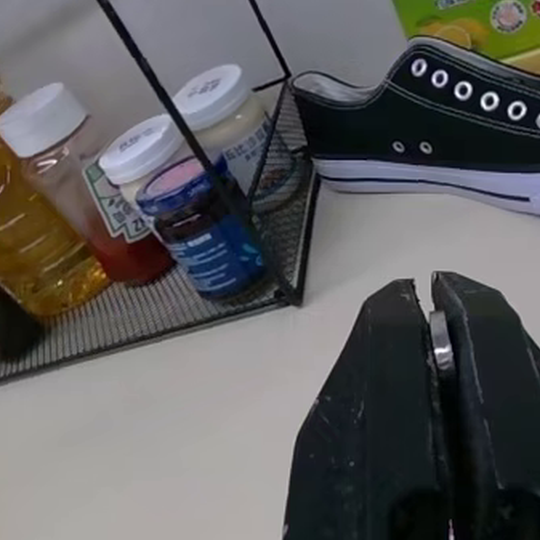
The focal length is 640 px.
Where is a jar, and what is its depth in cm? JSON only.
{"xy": [48, 128], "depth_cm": 39.9}
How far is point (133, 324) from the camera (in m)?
0.43
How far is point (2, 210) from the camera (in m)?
0.43
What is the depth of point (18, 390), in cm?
43.0
